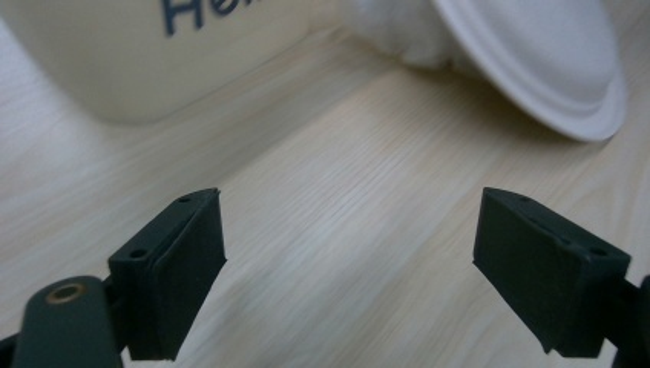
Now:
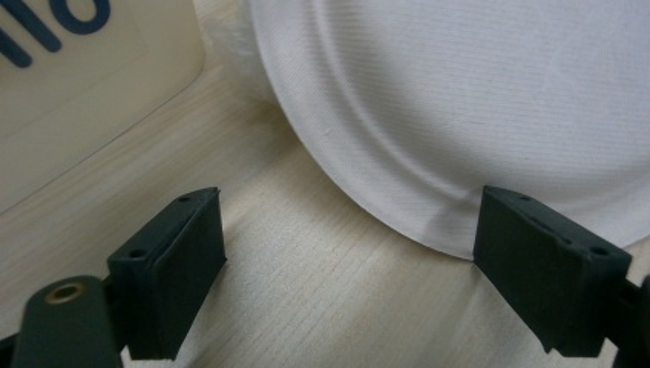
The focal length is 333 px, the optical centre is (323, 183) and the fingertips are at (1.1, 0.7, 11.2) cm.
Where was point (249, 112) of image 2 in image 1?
[347, 55]
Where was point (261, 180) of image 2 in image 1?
[347, 100]
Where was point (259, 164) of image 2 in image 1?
[350, 88]
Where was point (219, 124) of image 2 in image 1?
[324, 63]
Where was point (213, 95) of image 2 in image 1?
[321, 45]
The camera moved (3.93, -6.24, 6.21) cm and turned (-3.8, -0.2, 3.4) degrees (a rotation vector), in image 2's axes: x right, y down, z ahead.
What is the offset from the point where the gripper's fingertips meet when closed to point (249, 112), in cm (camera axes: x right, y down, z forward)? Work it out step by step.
Same point in image 1: (347, 55)
Lens distortion: small
With the camera's turn undone = (347, 55) rotated by (3.8, 0.2, -3.4) degrees = (340, 28)
Disparity in x = 340 − 249 = 91 px
Pixels from centre = 340 − 323 = 17 px
Depth = (focal length × move right − pixels from centre × move ahead) / disparity = (333 × 3.93 − 17 × 6.21) / 91 = (1308.69 − 105.57) / 91 = 1203.12 / 91 = 13.2 cm
Right of the camera = (x − centre x) × depth / focal length = (249 − 323) × 13.2 / 333 = -2.9 cm
Down from the camera = (y − centre y) × depth / focal length = (112 − 183) × 13.2 / 333 = -2.8 cm
From the fingertips = (right, down, depth) − fingertips = (-2.9, -2.8, 13.2) − (1.1, 0.7, 11.2) = (-4.0, -3.5, 2.0) cm
Between the fingers? no
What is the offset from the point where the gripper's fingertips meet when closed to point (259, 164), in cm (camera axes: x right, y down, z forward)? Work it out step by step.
Same point in image 1: (350, 88)
Lens distortion: small
With the camera's turn undone = (350, 88) rotated by (3.8, 0.2, -3.4) degrees = (345, 62)
Disparity in y = 62 − 164 = -102 px
Pixels from centre = 62 − 183 = -121 px
Depth = (focal length × move down − pixels from centre × move ahead) / disparity = (333 × (-6.24) − (-121) × 6.21) / (-102) = (-2077.92 − (-751.41)) / (-102) = -1326.51 / (-102) = 13.0 cm
Right of the camera = (x − centre x) × depth / focal length = (259 − 323) × 13.0 / 333 = -2.5 cm
Down from the camera = (y − centre y) × depth / focal length = (164 − 183) × 13.0 / 333 = -0.7 cm
From the fingertips = (right, down, depth) − fingertips = (-2.5, -0.7, 13.0) − (1.1, 0.7, 11.2) = (-3.6, -1.4, 1.8) cm
Between the fingers? no
